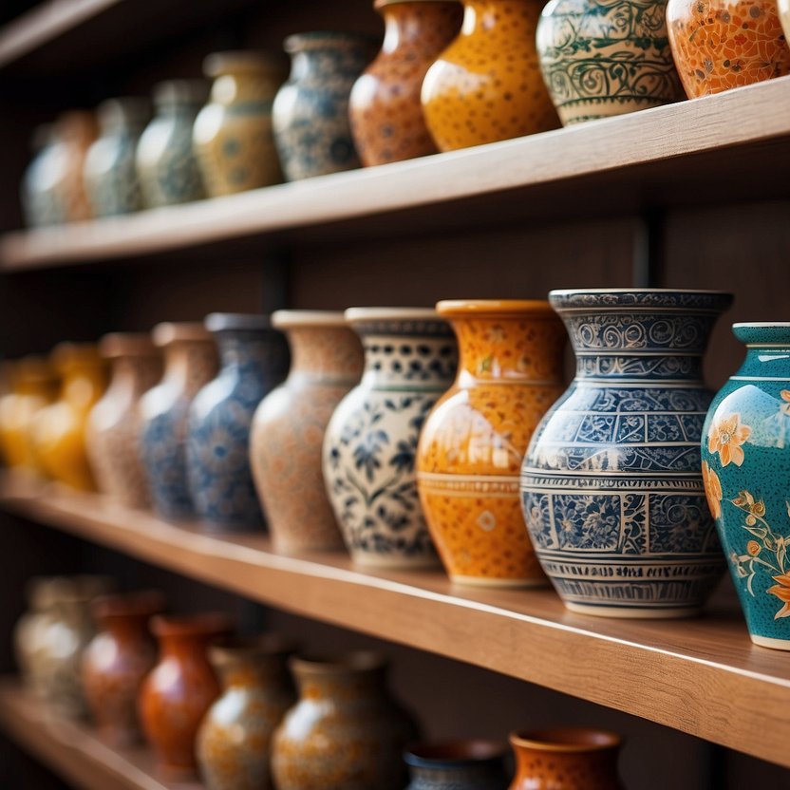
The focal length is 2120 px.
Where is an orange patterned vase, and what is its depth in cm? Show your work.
Position in the image: (490, 438)
Edges: (469, 583), (508, 299)
Apparent size = √((508 − 469)² + (583 − 299)²) = 287 px
Physical size ≈ 21.1 cm
Distance = focal length × physical size ÷ apparent size = 2120 × 21.1 ÷ 287 = 155.9 cm
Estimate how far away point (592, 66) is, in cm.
144.5
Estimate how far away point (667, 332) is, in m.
1.445
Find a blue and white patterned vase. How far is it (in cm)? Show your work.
Position in the image: (627, 458)
Edges: (617, 616), (636, 290)
Apparent size = √((636 − 617)² + (616 − 290)²) = 327 px
Physical size ≈ 22.0 cm
Distance = focal length × physical size ÷ apparent size = 2120 × 22.0 ÷ 327 = 142.6 cm
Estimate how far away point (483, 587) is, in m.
1.564
